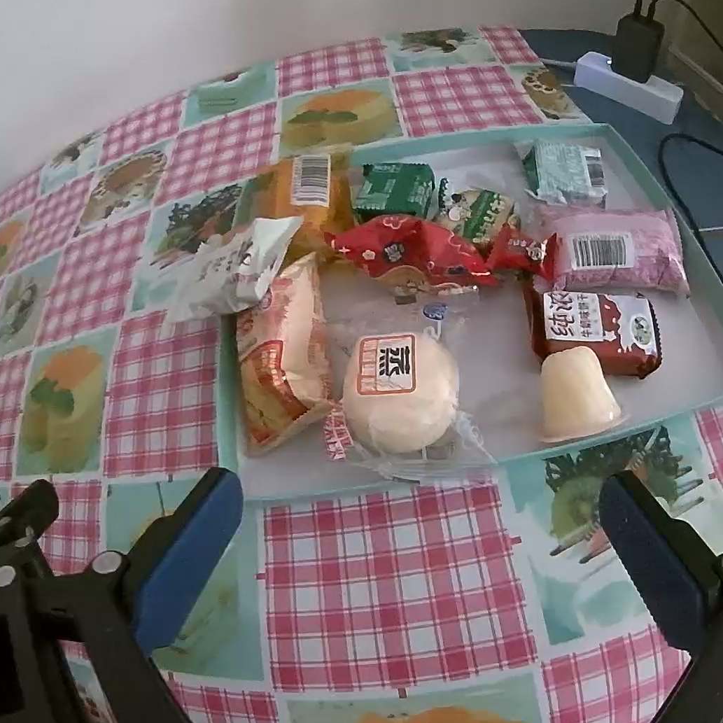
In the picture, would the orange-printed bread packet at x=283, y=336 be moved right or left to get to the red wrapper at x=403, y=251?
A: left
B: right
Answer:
B
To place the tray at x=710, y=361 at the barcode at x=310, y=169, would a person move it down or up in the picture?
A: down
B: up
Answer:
B
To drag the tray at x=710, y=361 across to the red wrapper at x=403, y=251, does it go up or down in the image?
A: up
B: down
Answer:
A
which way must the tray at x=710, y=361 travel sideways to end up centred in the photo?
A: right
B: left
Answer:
B
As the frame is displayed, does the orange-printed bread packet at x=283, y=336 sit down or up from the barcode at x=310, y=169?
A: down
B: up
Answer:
A
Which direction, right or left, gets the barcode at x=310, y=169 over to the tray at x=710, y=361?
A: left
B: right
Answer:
B
